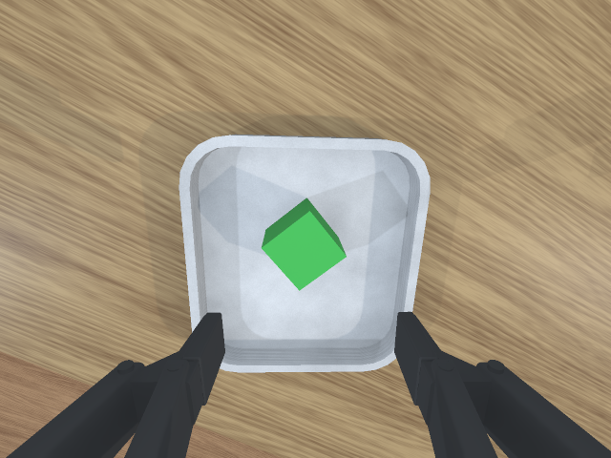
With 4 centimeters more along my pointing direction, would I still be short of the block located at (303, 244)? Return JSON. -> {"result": true}
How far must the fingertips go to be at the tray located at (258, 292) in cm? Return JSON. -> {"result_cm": 11.8}
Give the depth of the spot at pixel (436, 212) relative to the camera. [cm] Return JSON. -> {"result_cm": 23.3}
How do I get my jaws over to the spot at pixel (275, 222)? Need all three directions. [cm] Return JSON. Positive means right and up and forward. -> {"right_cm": -2.3, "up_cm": 1.6, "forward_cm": 10.3}
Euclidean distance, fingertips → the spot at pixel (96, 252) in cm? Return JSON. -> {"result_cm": 18.3}
